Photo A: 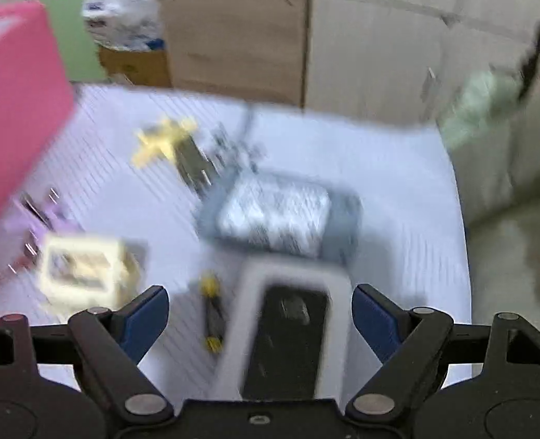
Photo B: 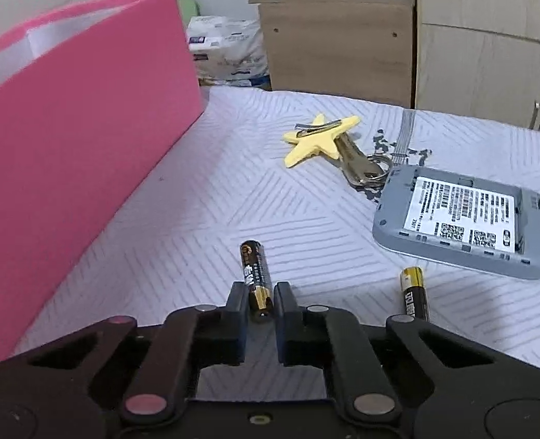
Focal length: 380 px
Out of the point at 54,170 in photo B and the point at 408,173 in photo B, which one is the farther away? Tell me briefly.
Looks like the point at 408,173 in photo B.
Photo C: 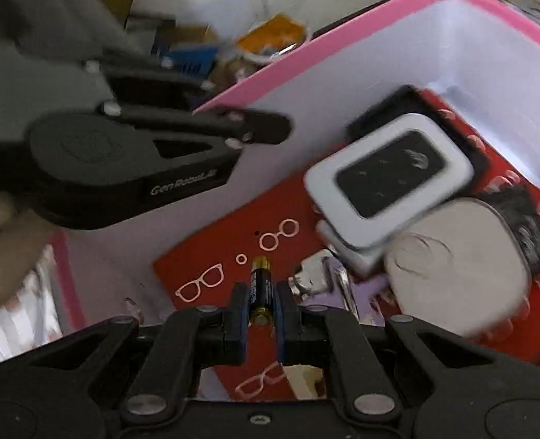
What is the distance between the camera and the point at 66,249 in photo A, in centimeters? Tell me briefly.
The point at 66,249 in photo A sits about 18.6 cm away.
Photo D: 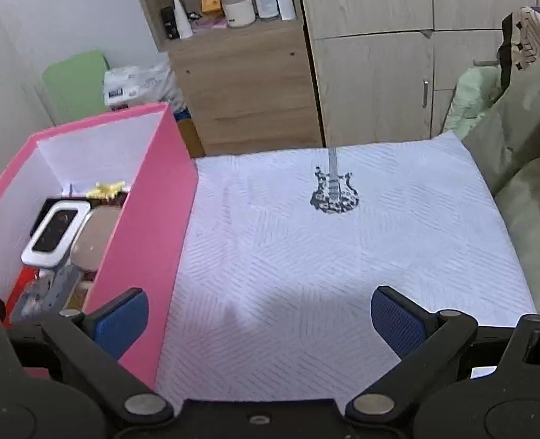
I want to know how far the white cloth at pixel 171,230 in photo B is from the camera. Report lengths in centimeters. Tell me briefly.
About 21.5 cm.
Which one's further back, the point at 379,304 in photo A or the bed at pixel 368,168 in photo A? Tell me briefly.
The bed at pixel 368,168 in photo A is more distant.
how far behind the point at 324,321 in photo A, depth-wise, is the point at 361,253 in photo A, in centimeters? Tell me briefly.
Depth difference is 3.8 cm.
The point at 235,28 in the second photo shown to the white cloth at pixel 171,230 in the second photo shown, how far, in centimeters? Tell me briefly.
It comes to 125.6 cm.
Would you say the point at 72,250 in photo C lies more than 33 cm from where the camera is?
no
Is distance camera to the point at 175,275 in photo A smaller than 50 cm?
yes
